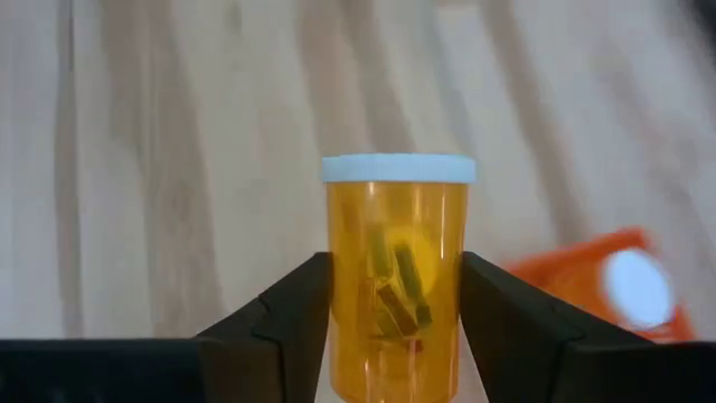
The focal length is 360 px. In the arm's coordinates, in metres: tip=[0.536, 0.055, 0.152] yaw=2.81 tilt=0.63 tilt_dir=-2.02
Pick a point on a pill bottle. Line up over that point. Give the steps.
Pill bottle: at (397, 269)
Spot straight below the gripper: (394, 265)
Error right in the picture ≈ -0.003 m
Error up in the picture ≈ -0.003 m
Picture right, in the arm's axes = (cos(yaw), sin(yaw)) = (cos(2.81), sin(2.81)) = (-0.946, 0.326)
Picture up, in the arm's axes = (-sin(yaw), cos(yaw)) = (-0.326, -0.946)
Move = error right × picture right + error up × picture up = -0.003 × (-0.946, 0.326) + (-0.003) × (-0.326, -0.946) = (0.004, 0.002) m
Target = tip + move = (0.536, 0.055) + (0.004, 0.002) = (0.540, 0.057) m
Distance to move = √(0.004² + 0.002²) = 0.004 m
Lined up before moving (within 0.02 m)? 0.004 < 0.02, so yes
